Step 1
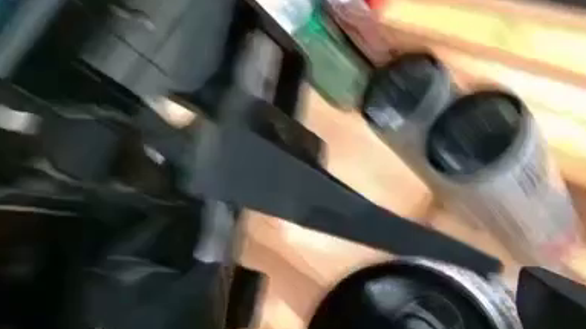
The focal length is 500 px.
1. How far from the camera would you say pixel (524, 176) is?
9.2 inches.
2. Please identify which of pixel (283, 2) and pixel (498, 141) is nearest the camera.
Pixel (498, 141).
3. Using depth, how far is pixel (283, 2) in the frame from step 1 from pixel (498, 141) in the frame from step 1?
11.8 inches.
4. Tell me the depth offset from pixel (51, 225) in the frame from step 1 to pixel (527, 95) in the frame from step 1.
11.2 inches.
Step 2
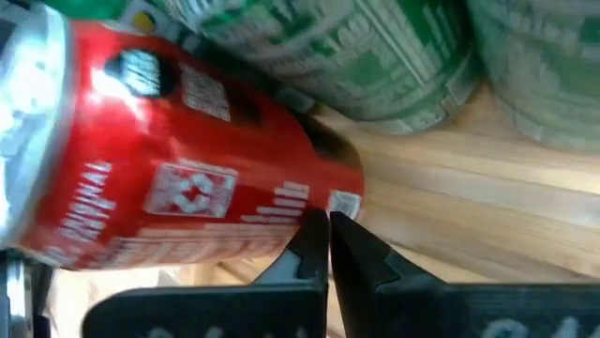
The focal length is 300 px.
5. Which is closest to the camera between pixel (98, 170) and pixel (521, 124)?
Pixel (98, 170).
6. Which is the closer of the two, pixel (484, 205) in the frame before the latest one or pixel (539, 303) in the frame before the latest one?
Pixel (539, 303) in the frame before the latest one.
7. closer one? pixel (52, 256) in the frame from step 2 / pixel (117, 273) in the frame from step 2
Pixel (52, 256) in the frame from step 2.
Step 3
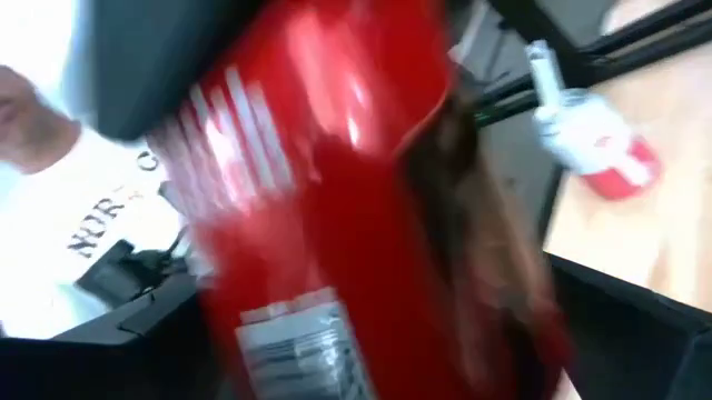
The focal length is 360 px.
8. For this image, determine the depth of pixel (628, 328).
2.7 inches.
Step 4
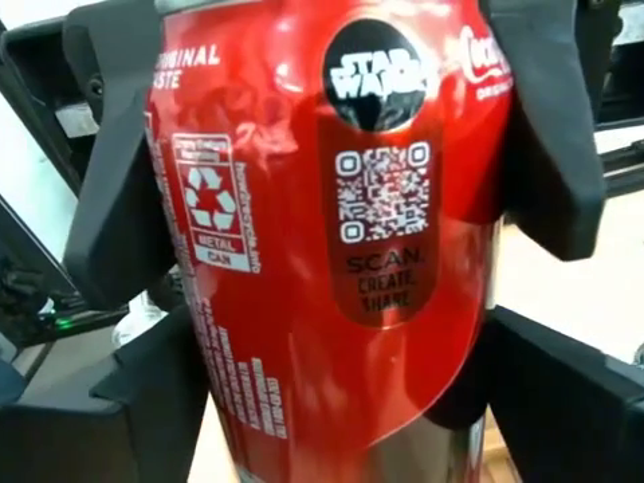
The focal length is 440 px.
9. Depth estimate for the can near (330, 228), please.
2.4 inches.
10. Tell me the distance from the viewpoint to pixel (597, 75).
4.3 inches.
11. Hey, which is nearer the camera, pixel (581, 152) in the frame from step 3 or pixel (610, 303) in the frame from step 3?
Pixel (610, 303) in the frame from step 3.
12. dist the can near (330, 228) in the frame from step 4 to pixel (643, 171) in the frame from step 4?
25.0 inches.
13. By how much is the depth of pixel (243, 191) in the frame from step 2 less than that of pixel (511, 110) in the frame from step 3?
21.4 inches.
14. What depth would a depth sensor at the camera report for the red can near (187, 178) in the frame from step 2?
2.9 inches.
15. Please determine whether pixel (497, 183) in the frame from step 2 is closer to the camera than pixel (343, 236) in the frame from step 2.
No.
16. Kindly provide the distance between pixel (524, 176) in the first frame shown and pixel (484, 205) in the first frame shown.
1.2 inches.
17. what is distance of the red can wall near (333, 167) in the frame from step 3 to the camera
2.2 inches.
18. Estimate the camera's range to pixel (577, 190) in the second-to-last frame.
17.2 inches.
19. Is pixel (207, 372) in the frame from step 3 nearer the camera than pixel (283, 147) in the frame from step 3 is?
No.
